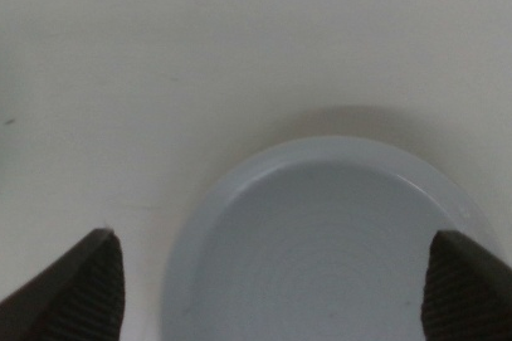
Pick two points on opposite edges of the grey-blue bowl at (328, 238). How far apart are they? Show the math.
Physical size ≈ 17.0 cm
Edges: (176, 240), (495, 240)
Size in the image = 495 − 176 = 319 px
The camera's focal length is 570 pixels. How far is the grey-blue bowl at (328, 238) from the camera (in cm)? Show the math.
Depth = focal length × physical size ÷ size in the image = 570 × 17.0 ÷ 319 = 30.4 cm
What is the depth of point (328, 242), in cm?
31.4
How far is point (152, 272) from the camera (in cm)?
32.2
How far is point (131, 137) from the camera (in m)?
0.339
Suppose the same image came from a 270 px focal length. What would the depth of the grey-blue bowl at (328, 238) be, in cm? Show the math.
Depth = focal length × physical size ÷ size in the image = 270 × 17.0 ÷ 319 = 14.4 cm
